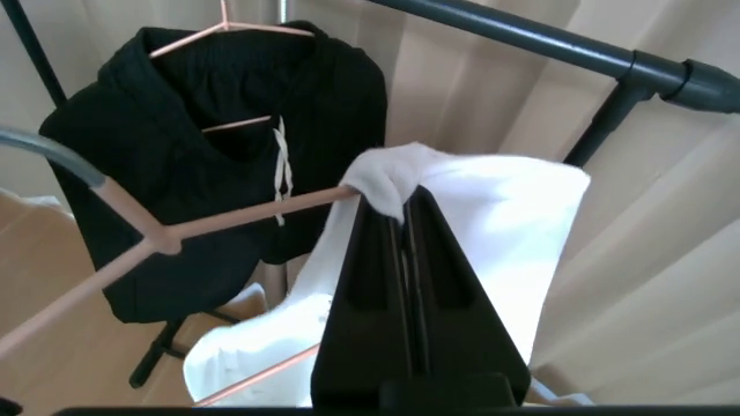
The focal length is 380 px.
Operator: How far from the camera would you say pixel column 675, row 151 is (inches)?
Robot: 21.9 inches
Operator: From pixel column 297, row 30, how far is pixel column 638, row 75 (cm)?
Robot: 35.5 centimeters
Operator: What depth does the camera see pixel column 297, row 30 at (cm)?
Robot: 45.3 centimeters
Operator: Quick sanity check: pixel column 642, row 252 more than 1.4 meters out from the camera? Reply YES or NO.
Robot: NO
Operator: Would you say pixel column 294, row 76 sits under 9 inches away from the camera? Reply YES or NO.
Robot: NO
